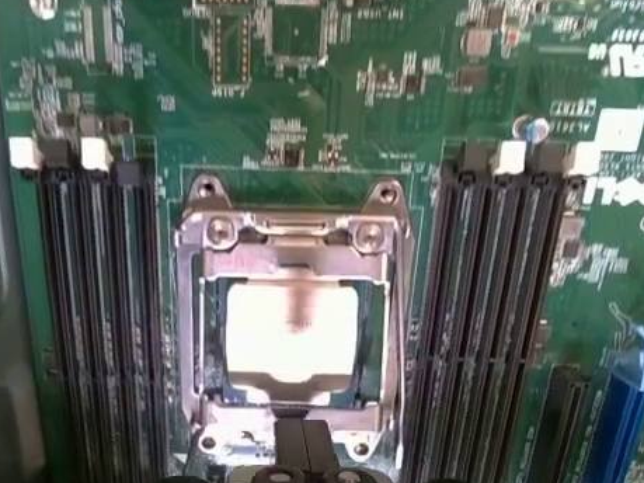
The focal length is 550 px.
### Is the white sticker at pixel (622, 125)'s width under 0.03 meters?
yes

